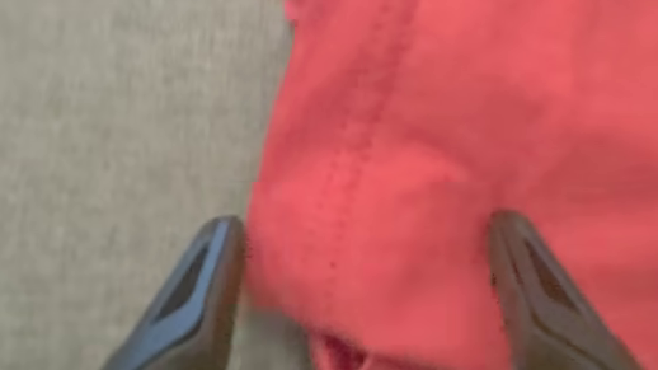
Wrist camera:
The range from the camera to the surface at (x=15, y=314) is 10.6 cm.
The depth at the surface at (x=186, y=171) is 12.2 cm.
Along the camera's viewing axis, the surface at (x=6, y=240) is 11.2 cm out.
The distance between the lens and the surface at (x=114, y=89) is 12.8 cm.
The surface at (x=564, y=226) sits 10.7 cm from the camera.
The distance between the camera and the surface at (x=188, y=289) comes out to 9.1 cm.
